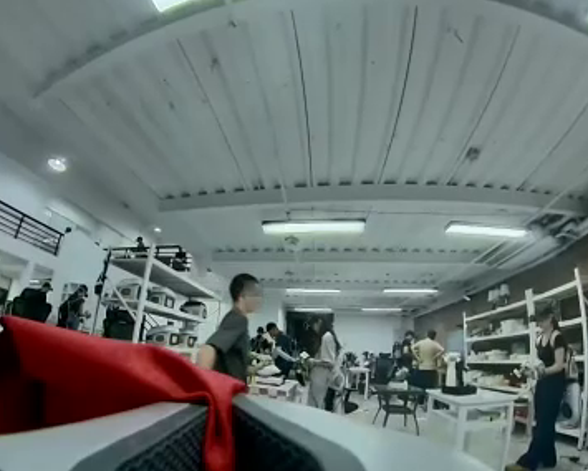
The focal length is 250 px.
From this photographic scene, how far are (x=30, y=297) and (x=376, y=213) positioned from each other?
15.254 ft

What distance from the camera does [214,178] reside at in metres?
2.746

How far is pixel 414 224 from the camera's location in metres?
3.672

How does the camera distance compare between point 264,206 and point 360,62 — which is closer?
point 360,62

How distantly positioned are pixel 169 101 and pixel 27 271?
7.208 meters

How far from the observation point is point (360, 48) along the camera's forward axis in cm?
151.9

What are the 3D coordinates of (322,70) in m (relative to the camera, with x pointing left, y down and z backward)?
(-0.248, -1.165, -1.671)

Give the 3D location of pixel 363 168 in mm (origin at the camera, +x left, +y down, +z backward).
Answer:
(-737, -698, -2656)

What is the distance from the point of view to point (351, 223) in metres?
2.930

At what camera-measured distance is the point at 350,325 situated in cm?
553.5

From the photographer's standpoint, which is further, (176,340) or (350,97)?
(176,340)

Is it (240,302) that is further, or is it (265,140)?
(265,140)

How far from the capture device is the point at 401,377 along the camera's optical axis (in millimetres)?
3414

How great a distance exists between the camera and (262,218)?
3575 mm

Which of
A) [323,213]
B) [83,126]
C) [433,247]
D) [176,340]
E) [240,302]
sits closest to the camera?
[240,302]

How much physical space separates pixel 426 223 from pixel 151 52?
377.4 cm

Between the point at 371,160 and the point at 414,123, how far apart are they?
0.562 meters

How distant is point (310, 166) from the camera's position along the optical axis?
2.633 metres

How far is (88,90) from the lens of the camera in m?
1.456

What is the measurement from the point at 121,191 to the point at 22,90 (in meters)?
1.523

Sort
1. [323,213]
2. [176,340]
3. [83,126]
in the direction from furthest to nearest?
1. [323,213]
2. [176,340]
3. [83,126]

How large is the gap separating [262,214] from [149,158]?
168.5 centimetres

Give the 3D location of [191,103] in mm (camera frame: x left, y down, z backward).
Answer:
(782, -1109, -1813)
